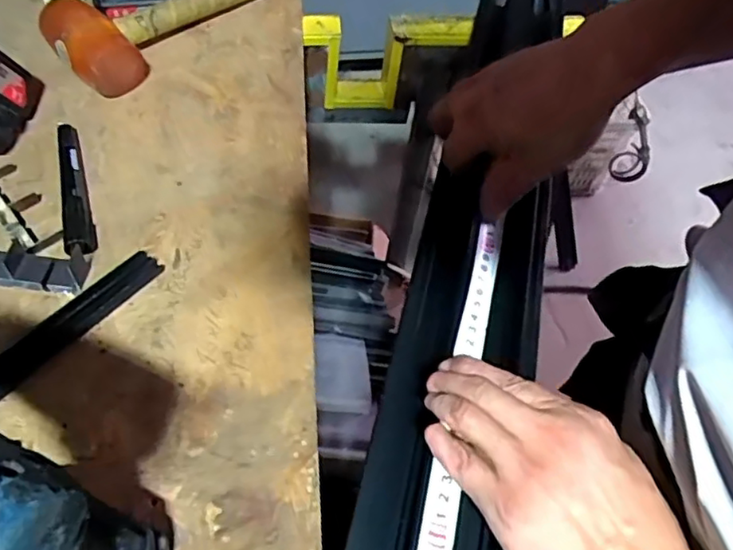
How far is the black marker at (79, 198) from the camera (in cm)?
51.4
